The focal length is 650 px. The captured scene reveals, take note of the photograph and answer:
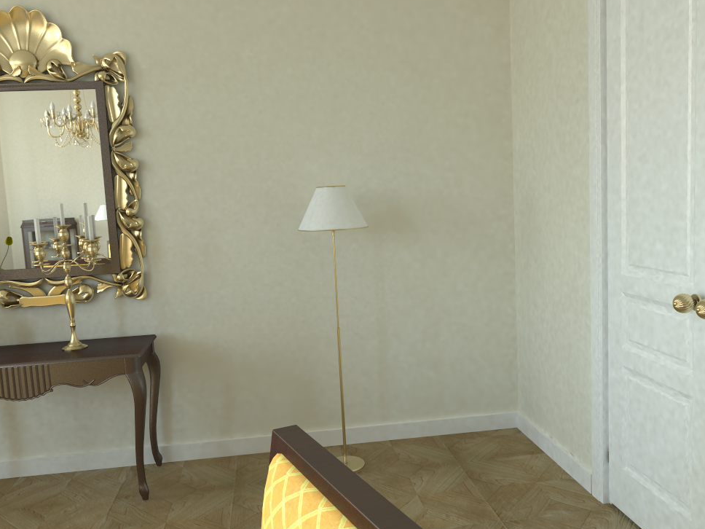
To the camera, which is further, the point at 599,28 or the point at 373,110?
the point at 373,110

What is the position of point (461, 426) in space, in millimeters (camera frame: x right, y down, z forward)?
(675, 1004, 3997)

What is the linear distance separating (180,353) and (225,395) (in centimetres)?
36

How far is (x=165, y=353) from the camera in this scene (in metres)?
3.73

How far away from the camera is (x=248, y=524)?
3.00m

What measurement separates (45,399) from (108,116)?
164cm

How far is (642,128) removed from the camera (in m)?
2.58

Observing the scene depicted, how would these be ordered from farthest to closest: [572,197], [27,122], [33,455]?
[33,455]
[27,122]
[572,197]

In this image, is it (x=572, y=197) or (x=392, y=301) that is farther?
(x=392, y=301)

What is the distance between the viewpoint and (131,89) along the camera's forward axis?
3566 millimetres

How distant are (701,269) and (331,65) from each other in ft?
7.47

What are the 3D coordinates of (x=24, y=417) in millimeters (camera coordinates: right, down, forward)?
(-1863, 870, 3657)

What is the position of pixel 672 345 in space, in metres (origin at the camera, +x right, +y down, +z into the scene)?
(1.23, 0.31, 2.47)

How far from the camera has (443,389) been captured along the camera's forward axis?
13.1 ft

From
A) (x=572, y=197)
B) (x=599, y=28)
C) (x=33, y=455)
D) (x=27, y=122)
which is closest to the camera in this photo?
(x=599, y=28)

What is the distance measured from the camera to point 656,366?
2.58 meters

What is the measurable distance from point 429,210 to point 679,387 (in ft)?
5.89

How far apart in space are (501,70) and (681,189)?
174 centimetres

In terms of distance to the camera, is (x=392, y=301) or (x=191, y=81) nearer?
(x=191, y=81)

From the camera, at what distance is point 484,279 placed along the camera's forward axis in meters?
3.94

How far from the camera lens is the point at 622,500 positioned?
2900 millimetres

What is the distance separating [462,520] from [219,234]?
199 centimetres

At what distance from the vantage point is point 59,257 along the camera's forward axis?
3.55 m
